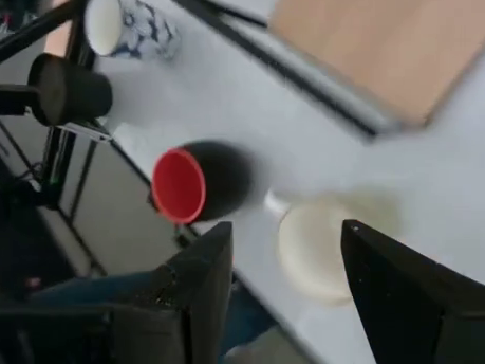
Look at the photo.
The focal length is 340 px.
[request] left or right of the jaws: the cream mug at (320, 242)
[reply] right
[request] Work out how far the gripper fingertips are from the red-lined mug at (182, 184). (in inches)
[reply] about 13.1 inches
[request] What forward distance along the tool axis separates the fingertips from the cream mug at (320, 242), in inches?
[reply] about 6.2 inches
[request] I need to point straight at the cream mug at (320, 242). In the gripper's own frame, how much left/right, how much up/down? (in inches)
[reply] 1.8 inches right, then 3.9 inches down
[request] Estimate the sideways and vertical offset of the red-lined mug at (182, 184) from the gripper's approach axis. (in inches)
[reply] 3.9 inches left, then 4.1 inches down
